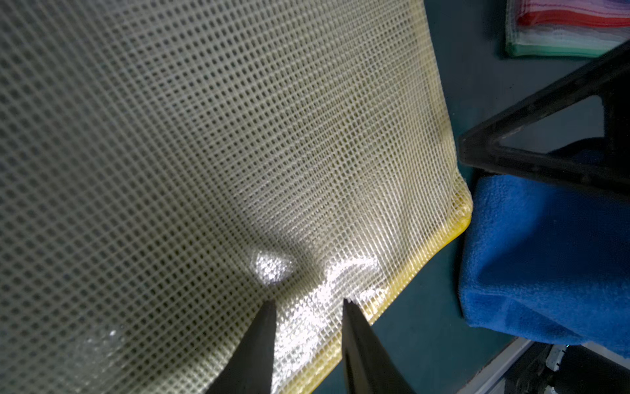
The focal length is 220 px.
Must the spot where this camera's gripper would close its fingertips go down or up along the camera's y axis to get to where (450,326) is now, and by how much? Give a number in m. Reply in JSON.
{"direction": "down", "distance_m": 0.050}

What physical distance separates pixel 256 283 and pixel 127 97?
7.8cm

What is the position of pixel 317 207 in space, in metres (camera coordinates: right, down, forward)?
(0.002, 0.006, 0.102)

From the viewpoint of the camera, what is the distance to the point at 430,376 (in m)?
0.174

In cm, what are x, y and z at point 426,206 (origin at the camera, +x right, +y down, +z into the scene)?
(7.0, 0.7, 13.6)

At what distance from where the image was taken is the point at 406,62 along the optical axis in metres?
0.111

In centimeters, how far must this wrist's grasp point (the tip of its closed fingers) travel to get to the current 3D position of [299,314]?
1.6

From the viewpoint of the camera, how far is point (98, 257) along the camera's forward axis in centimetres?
7.2

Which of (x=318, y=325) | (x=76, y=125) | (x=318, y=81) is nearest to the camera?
(x=76, y=125)

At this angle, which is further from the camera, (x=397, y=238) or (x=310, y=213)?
(x=397, y=238)

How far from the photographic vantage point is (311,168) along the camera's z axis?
97mm

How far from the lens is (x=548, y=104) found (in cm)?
9.6

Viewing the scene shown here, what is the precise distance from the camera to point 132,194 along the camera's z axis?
7.2 centimetres

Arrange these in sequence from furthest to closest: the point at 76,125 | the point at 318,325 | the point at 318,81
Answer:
the point at 318,325
the point at 318,81
the point at 76,125

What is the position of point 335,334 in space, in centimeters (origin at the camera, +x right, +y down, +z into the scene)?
(1.2, 7.2, 12.0)

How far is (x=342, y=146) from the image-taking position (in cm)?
10.1

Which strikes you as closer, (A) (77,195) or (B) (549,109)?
(A) (77,195)

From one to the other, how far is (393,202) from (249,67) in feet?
0.304

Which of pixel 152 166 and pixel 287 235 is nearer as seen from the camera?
pixel 152 166

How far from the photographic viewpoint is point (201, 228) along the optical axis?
0.084 m

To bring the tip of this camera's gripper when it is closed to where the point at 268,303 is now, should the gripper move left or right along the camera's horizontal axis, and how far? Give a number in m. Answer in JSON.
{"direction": "left", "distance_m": 0.019}

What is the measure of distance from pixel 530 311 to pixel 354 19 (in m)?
0.234

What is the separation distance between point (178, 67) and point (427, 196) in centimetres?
13.6

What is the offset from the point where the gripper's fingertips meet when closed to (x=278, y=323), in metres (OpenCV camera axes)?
(-0.017, 0.008, 0.009)

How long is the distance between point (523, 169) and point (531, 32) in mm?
116

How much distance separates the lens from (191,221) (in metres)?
0.082

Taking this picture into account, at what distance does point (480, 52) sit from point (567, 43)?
0.098 meters
